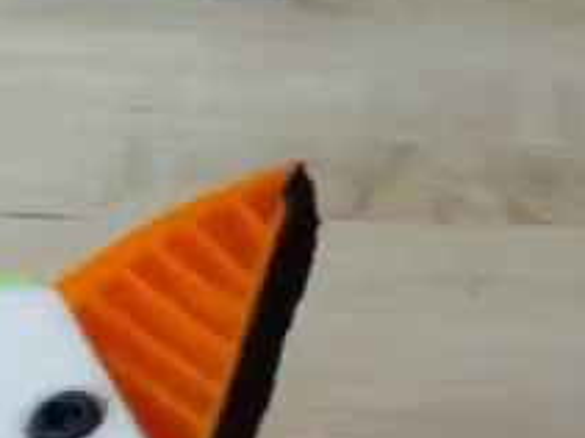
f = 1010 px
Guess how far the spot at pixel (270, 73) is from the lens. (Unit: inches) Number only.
21
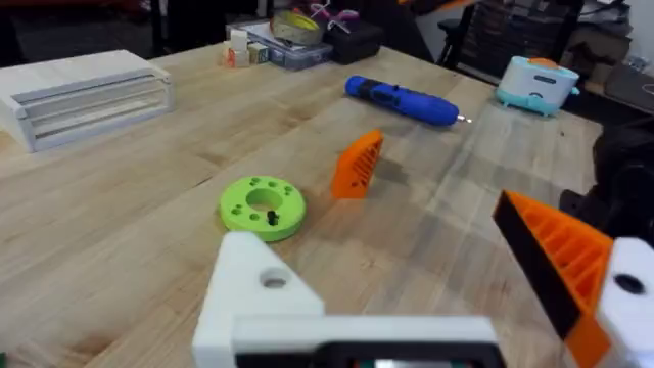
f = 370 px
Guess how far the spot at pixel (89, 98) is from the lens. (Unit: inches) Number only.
18
